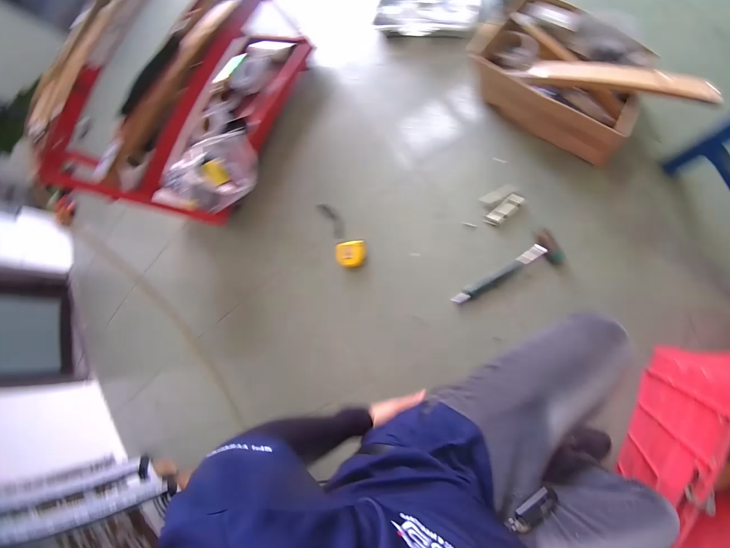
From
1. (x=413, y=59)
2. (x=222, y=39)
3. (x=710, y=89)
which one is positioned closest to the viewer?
(x=710, y=89)

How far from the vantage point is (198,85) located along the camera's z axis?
0.680m

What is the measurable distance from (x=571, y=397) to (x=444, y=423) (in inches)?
7.45

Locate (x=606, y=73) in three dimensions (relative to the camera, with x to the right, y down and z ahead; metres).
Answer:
(0.526, -0.452, 0.531)

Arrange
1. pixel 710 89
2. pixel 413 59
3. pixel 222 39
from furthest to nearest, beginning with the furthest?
1. pixel 413 59
2. pixel 222 39
3. pixel 710 89

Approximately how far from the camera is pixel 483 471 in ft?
1.349

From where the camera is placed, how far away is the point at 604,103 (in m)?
0.602

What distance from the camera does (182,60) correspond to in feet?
2.038

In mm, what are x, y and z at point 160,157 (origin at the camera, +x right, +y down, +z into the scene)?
(-514, -271, 704)

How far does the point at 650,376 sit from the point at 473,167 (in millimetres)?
701

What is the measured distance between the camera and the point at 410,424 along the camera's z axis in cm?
48.2

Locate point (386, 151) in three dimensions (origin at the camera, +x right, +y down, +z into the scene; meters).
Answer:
(0.053, -0.331, 0.890)

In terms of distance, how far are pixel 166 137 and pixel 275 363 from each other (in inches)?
28.07

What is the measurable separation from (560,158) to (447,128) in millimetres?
304

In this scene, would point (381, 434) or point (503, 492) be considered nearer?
point (503, 492)

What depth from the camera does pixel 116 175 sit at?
674 millimetres

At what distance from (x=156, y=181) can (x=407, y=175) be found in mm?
663

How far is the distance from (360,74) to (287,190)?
0.430 metres

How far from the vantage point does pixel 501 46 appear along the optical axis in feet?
2.116

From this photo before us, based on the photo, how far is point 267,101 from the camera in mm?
947

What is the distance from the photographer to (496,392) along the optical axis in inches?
17.81

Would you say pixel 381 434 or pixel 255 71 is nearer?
pixel 381 434
